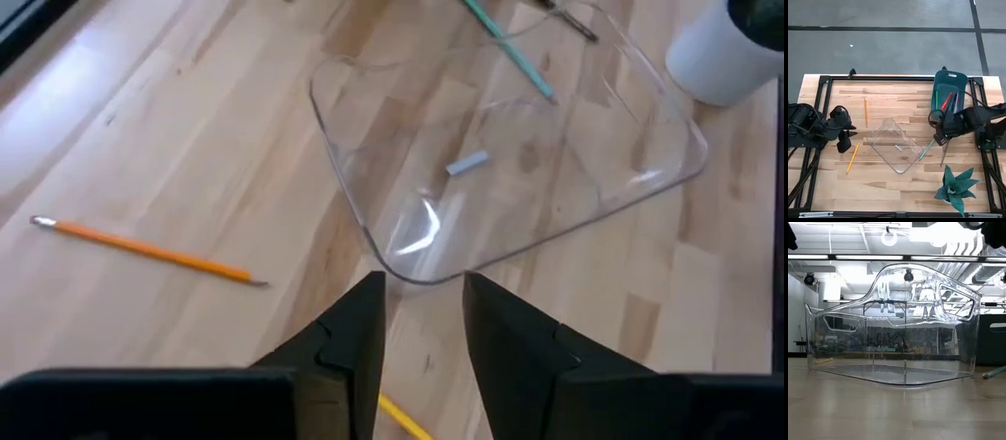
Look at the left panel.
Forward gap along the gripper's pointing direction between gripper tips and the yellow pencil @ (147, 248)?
Along where the gripper points, the separation between its tips and the yellow pencil @ (147, 248) is 19.1 cm.
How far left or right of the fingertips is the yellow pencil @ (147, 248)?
The horizontal offset in the image from the tool tip to the yellow pencil @ (147, 248) is 20.8 cm to the left.
